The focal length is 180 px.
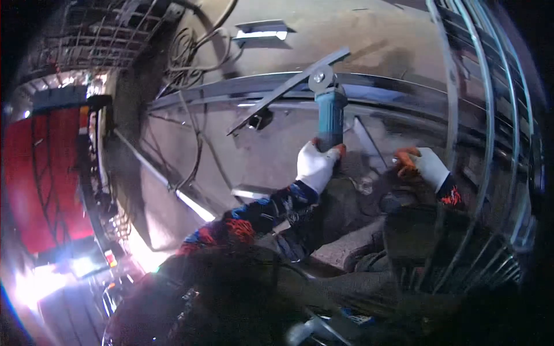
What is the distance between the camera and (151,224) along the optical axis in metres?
1.586

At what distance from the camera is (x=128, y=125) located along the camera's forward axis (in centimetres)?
149.5

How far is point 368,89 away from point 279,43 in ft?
1.329

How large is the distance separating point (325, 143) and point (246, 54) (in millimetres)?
592

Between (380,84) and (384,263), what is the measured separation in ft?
1.806

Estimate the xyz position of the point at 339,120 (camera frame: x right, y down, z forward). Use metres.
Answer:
(0.161, -0.130, 0.392)

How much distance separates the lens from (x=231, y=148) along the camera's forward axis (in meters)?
0.770

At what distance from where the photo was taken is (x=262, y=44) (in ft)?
1.987

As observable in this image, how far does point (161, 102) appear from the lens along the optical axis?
3.404ft

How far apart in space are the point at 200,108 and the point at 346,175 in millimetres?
773

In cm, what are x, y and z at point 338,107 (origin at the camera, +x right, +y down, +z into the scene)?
(15.8, -16.2, 38.6)

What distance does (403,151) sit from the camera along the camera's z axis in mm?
324

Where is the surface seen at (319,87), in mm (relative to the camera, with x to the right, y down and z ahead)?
(114, -212, 386)

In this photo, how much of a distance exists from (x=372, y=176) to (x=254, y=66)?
630mm

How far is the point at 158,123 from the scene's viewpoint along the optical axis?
1086 millimetres

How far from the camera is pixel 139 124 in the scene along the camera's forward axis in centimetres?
130.0

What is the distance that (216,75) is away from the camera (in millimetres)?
753
